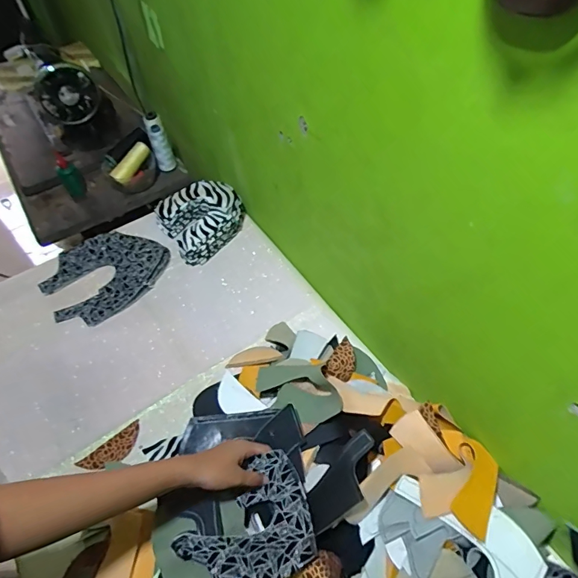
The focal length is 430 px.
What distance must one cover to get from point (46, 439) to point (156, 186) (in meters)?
0.627

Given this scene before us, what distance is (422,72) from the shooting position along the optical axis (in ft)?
1.277

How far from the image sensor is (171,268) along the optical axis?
0.893 metres

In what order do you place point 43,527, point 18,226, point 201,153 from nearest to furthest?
point 43,527
point 201,153
point 18,226

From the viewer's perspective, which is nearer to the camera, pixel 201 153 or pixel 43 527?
pixel 43 527

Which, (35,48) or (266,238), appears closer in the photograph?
(266,238)

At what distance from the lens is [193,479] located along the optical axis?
510 mm

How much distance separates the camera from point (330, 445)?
61.5 cm

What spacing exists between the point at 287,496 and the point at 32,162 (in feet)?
3.254

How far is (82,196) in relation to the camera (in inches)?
40.51

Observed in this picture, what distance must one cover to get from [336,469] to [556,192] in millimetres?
398

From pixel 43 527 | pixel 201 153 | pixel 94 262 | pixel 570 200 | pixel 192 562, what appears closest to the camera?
pixel 570 200

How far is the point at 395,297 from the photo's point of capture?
24.15 inches

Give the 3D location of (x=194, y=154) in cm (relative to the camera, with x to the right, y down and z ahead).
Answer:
(-23.8, -33.8, 108.0)

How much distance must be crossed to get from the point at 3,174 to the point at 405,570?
7.829 ft

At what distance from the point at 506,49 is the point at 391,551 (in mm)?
524

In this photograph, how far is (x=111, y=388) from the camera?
724 mm

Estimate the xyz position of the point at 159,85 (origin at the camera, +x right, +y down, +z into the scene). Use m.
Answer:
(-0.324, -0.510, 1.074)

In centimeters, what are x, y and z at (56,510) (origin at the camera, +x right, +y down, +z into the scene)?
(-22.5, 21.4, 41.4)

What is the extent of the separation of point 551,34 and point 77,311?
814mm

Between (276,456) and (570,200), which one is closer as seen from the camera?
(570,200)

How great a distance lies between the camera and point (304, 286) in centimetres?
84.6

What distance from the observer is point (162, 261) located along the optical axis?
878 millimetres
